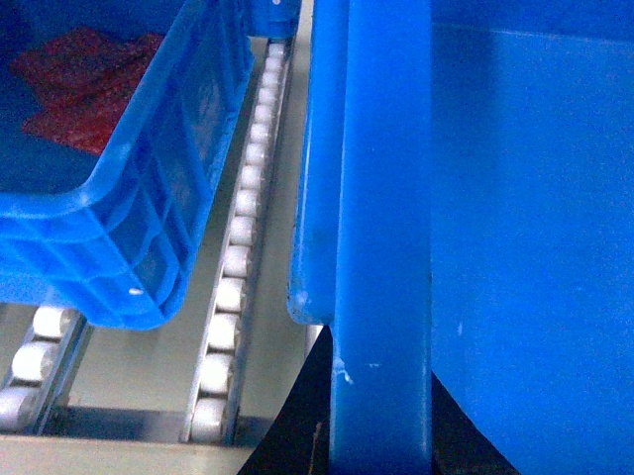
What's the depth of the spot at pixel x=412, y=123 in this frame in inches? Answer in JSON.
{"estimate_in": 3}
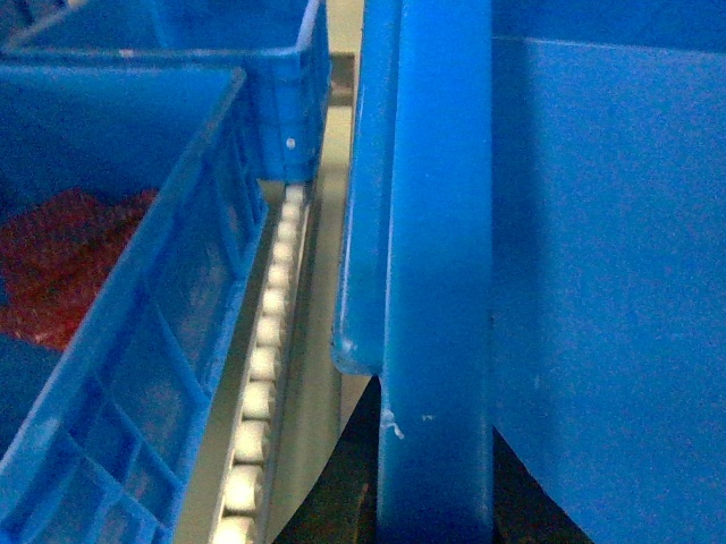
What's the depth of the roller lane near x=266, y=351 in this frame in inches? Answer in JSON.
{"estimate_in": 16}
